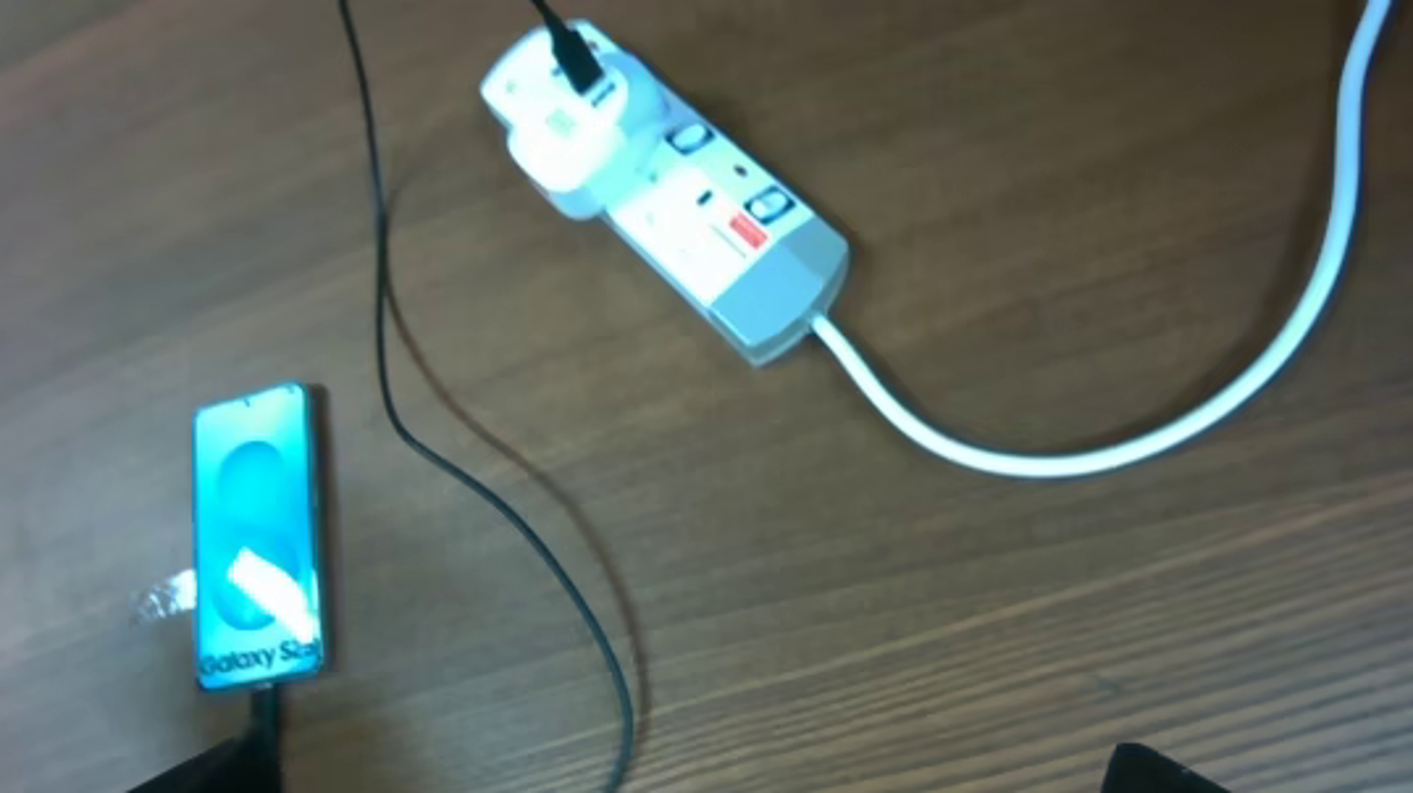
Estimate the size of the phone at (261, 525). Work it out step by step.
Real size ~ 14.4 cm
Opposite edges: (261, 392), (261, 681)
Size in pixels = 681 - 392 = 289 px
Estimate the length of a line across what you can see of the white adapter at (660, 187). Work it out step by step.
Real size ~ 6.7 cm
Opposite edges: (621, 234), (713, 126)
Size in pixels = sqrt((713 - 621)**2 + (234 - 126)**2) = 142 px
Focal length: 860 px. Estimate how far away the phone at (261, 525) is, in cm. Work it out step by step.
Depth = focal length * real size / size in pixels = 860 * 14.4 / 289 = 42.9 cm
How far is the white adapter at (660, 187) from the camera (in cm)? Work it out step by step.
Depth = focal length * real size / size in pixels = 860 * 6.7 / 142 = 40.6 cm
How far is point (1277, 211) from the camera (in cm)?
35.5
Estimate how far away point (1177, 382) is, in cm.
34.7
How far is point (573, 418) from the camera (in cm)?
40.0
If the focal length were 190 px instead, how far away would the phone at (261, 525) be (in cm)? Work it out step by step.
Depth = focal length * real size / size in pixels = 190 * 14.4 / 289 = 9.5 cm
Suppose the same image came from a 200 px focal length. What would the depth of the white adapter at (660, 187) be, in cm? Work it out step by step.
Depth = focal length * real size / size in pixels = 200 * 6.7 / 142 = 9.4 cm
